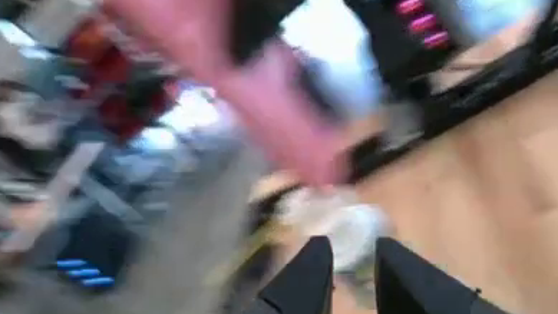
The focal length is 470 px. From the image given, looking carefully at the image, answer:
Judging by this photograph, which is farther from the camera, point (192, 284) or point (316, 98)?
point (192, 284)

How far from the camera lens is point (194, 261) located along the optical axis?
2.899 metres

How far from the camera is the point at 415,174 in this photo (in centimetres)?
64.6

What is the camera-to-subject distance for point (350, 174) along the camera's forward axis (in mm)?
738

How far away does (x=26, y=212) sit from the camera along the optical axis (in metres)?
3.655

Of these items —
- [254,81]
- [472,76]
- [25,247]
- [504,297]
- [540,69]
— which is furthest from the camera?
[25,247]

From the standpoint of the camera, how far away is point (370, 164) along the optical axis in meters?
0.720

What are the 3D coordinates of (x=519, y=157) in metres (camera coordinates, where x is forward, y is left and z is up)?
(0.529, -0.285, 0.000)

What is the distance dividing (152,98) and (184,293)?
7.107 feet

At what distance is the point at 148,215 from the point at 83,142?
0.832 metres

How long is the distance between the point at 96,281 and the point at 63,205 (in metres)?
0.657

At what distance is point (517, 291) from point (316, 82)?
323 millimetres

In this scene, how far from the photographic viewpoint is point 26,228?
3.487 metres

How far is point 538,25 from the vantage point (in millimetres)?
563

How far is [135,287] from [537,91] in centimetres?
314.6

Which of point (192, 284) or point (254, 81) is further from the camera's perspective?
point (192, 284)

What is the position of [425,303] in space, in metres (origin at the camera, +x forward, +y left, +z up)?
(0.070, -0.023, -0.023)

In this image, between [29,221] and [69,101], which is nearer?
[29,221]

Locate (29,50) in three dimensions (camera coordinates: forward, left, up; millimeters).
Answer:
(3855, 1961, 832)

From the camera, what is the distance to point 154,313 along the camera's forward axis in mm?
2785

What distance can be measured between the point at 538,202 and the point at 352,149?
358 millimetres

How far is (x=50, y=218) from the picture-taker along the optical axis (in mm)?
3628

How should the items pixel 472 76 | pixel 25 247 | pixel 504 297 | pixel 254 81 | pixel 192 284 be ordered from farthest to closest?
pixel 25 247 → pixel 192 284 → pixel 472 76 → pixel 504 297 → pixel 254 81
